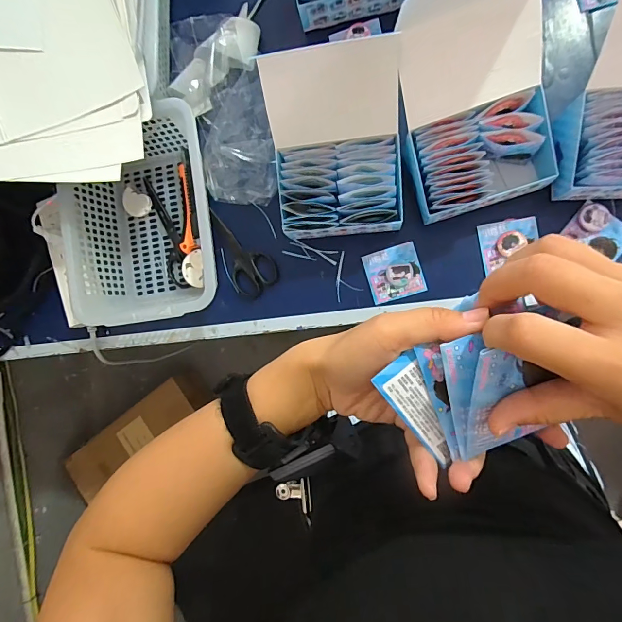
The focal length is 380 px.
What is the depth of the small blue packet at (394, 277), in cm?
50.1
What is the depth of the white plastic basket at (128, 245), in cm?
51.9
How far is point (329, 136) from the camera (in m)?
0.397
